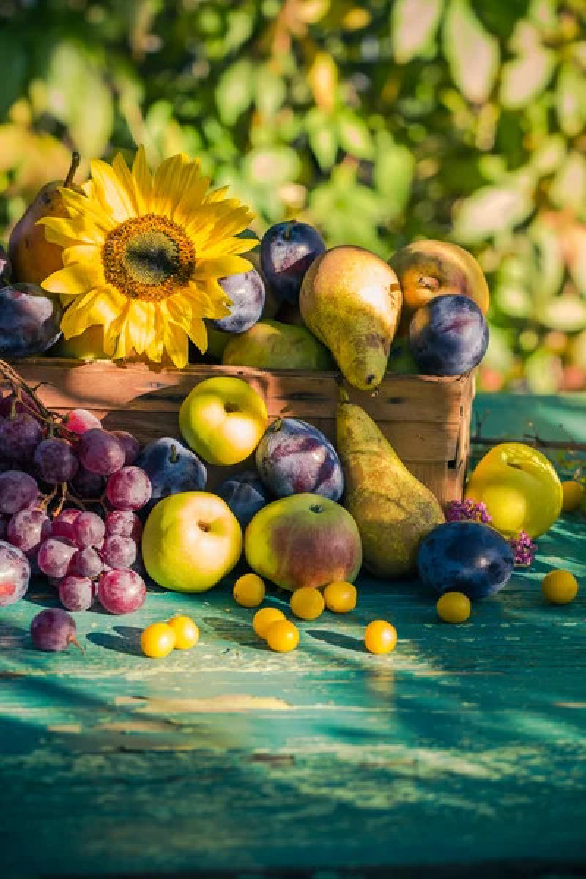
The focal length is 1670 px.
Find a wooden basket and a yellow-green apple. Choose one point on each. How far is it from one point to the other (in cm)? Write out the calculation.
Wooden basket: at (283, 393), depth ≈ 114.2 cm
Yellow-green apple: at (303, 542), depth ≈ 104.1 cm
Offset in the image plane ≈ 9.7 cm
Depth offset = 114.2 - 104.1 = 10.1 cm
Straight-line distance = sqrt(offset in the image plane^2 + depth offset^2) = sqrt(9.7^2 + 10.1^2) = 14.0 cm
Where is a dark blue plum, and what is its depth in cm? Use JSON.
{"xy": [466, 558], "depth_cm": 103.4}
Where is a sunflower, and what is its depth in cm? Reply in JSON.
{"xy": [148, 255], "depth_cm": 112.1}
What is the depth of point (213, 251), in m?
1.13
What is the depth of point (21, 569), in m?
1.02
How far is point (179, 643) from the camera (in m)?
0.96
